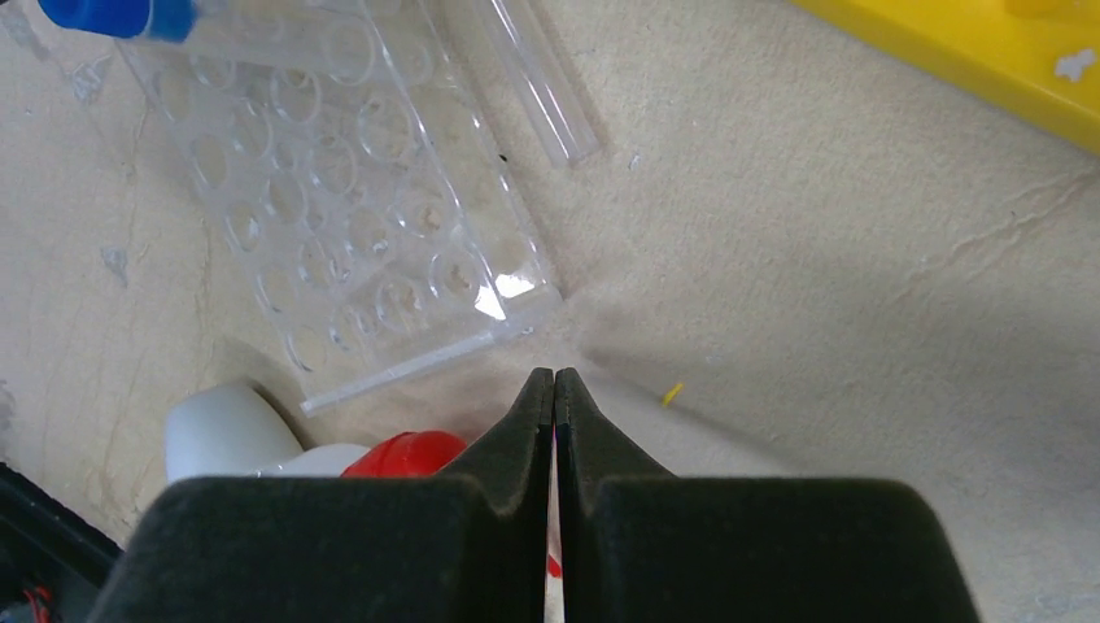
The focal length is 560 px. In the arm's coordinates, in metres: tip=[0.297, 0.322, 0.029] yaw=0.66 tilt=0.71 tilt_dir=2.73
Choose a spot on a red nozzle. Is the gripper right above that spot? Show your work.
Red nozzle: pixel (402, 452)
Going straight down, the gripper lands at: (577, 358)
Offset right in the picture ≈ -0.039 m
Offset up in the picture ≈ -0.021 m
Picture right, in the arm's axes = (cos(yaw), sin(yaw)) = (cos(0.66), sin(0.66)) = (0.790, 0.613)
Picture up, in the arm's axes = (-sin(yaw), cos(yaw)) = (-0.613, 0.790)
Move = offset right × picture right + offset up × picture up = -0.039 × (0.790, 0.613) + (-0.021) × (-0.613, 0.790) = (-0.018, -0.040) m
New position = tip + move = (0.297, 0.322) + (-0.018, -0.040) = (0.279, 0.282) m
Distance to move = √((-0.018)² + (-0.040)²) = 0.044 m
Lined up (within 0.02 m)? 0.044 ≥ 0.02, so no
